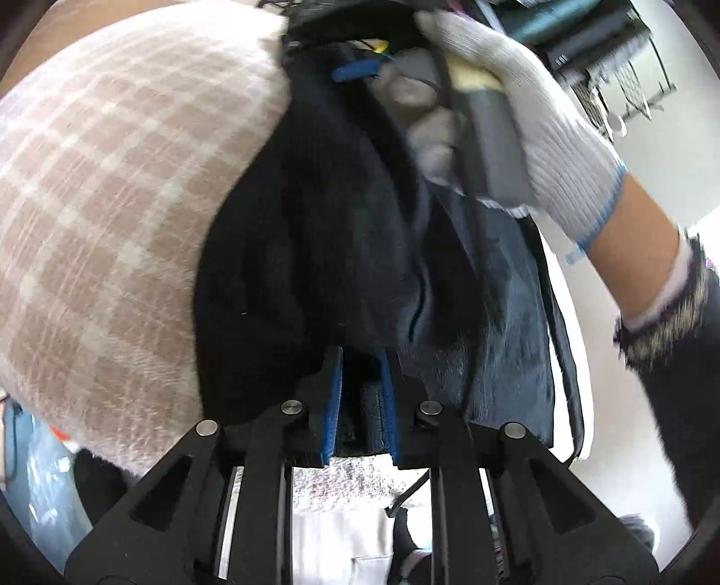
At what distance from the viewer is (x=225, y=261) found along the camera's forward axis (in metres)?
0.117

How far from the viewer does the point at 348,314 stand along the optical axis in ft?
0.436

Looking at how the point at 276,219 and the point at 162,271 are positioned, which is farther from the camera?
the point at 276,219

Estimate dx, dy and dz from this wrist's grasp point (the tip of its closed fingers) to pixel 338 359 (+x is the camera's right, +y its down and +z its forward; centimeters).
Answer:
(-0.7, -0.7, -2.8)

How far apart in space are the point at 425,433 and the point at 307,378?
0.043 metres

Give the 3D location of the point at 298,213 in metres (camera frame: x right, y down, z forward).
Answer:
(-0.033, -0.039, 0.146)

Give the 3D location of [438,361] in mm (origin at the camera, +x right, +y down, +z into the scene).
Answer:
(48, 45, 159)

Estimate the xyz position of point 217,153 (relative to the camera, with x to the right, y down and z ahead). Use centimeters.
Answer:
(-8.4, -7.9, 13.8)

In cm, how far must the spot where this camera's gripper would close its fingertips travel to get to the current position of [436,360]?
5.5

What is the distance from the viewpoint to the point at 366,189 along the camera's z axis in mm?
170

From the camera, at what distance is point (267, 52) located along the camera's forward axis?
211 mm

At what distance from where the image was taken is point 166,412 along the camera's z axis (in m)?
0.081

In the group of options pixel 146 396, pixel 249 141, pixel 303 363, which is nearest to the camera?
pixel 146 396

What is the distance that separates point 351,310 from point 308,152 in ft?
0.349

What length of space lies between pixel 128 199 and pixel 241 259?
0.071 meters

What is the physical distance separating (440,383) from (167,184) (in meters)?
0.188

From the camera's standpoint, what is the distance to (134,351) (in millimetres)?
82

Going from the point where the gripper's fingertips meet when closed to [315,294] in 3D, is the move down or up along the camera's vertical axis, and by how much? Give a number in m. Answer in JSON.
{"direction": "up", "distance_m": 0.031}

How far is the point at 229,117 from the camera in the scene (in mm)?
152

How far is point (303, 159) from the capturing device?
16.2cm

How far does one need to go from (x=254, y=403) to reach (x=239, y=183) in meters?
0.113

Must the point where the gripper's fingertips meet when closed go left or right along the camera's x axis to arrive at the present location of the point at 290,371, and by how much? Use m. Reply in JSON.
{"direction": "left", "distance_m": 0.028}

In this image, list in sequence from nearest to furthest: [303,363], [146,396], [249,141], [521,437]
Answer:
[521,437]
[146,396]
[303,363]
[249,141]

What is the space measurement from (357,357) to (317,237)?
0.065m

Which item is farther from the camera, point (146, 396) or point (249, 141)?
point (249, 141)

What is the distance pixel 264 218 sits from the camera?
136 mm
